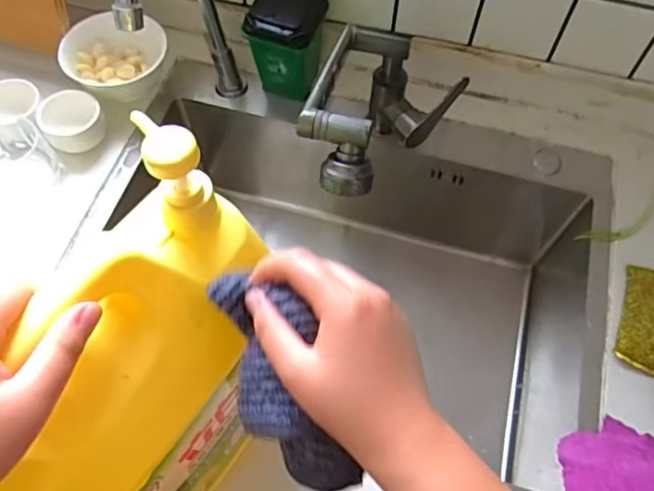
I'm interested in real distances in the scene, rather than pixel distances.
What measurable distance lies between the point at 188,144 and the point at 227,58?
16.86 inches

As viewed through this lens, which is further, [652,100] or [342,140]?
[652,100]

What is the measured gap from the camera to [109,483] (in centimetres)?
32.2

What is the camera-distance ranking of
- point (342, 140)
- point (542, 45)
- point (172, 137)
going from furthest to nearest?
point (542, 45), point (342, 140), point (172, 137)

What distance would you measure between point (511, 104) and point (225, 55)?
1.202 feet

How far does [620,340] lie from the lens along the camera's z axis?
590 mm

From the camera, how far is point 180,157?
0.303 metres

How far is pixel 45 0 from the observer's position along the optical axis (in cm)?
65.2

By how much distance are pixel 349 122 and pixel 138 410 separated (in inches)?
11.44

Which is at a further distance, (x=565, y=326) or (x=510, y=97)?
(x=510, y=97)

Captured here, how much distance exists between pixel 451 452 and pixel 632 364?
1.236 ft

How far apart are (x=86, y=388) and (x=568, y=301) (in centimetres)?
53.5

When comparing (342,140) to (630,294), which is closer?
(342,140)

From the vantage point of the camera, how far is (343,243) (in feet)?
3.465

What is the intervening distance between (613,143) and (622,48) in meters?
0.119

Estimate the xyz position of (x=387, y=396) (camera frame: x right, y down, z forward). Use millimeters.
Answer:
(31, 77, 293)

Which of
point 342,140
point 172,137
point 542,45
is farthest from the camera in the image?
point 542,45

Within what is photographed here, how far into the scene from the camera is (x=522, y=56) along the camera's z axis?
0.697 metres

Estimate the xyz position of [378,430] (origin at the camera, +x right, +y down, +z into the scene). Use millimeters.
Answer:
(26, 94, 291)

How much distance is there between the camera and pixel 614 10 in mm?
619

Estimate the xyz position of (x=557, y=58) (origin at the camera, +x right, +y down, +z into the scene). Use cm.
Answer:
(27.5, -22.3, 68.5)

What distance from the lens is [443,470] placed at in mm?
287

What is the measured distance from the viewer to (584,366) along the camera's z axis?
59.1 cm
